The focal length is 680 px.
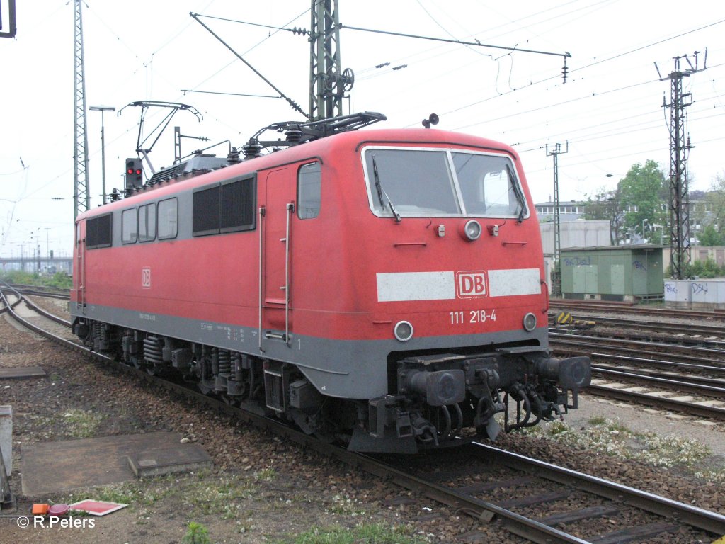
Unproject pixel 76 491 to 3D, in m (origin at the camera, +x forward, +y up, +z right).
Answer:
(6.52, -2.10, -2.73)

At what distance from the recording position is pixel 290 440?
827 centimetres

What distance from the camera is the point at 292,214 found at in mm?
7078

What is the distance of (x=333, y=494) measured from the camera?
255 inches

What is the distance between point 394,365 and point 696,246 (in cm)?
6589

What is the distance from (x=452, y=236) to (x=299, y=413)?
8.46 ft

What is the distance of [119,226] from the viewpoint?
12.8 metres

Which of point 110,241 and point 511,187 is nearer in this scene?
point 511,187

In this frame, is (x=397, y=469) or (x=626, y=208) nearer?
(x=397, y=469)

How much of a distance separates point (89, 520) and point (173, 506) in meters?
0.72

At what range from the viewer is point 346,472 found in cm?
704

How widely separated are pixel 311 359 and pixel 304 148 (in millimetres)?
2162

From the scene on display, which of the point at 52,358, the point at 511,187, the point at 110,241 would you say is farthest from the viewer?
the point at 52,358

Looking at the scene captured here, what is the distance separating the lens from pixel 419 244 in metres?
6.52

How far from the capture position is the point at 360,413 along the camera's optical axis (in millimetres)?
6480

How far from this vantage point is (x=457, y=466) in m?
7.08

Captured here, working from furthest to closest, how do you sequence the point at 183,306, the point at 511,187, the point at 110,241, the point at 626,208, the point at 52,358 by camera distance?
the point at 626,208 → the point at 52,358 → the point at 110,241 → the point at 183,306 → the point at 511,187

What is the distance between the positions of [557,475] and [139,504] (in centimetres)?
387

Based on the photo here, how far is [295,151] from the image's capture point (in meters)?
7.19

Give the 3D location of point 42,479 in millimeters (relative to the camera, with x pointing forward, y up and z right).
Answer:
(6941, -2104, -3247)

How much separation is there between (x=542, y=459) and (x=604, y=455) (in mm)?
740

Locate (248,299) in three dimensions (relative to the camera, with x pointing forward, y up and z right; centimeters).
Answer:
(789, -31, -131)

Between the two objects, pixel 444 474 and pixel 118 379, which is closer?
pixel 444 474
